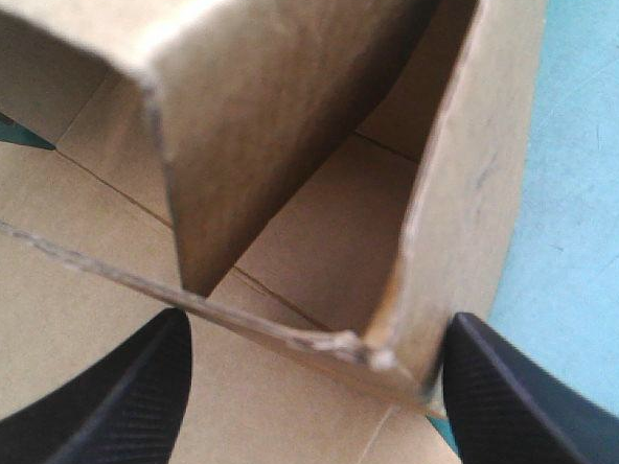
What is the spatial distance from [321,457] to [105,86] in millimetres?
277

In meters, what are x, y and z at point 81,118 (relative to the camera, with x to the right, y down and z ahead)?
(-0.155, -0.077, 0.351)

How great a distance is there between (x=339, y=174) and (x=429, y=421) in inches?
5.30

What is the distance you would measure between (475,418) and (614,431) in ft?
0.103

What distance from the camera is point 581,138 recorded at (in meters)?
0.267

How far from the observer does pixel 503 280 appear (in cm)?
25.1

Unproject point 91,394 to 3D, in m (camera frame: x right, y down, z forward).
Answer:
(-0.034, 0.025, 0.083)

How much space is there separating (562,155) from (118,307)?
252 millimetres

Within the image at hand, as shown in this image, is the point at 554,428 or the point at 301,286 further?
the point at 301,286

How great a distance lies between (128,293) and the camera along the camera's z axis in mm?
295

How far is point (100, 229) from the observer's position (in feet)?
1.030

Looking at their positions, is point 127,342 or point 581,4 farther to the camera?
point 581,4

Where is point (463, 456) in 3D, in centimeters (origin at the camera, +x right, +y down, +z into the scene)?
(3.2, 4.7, 11.0)

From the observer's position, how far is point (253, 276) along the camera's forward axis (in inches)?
11.04

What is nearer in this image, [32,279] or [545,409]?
[545,409]

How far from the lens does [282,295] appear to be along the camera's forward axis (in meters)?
0.273

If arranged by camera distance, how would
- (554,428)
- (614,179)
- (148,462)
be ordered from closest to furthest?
(554,428), (148,462), (614,179)

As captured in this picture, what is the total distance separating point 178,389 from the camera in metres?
0.112

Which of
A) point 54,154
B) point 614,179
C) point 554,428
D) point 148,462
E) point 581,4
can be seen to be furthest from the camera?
point 54,154

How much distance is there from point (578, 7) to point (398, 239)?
174 millimetres

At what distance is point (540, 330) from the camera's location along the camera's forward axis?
24.0 centimetres

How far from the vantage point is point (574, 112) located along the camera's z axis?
0.894 ft
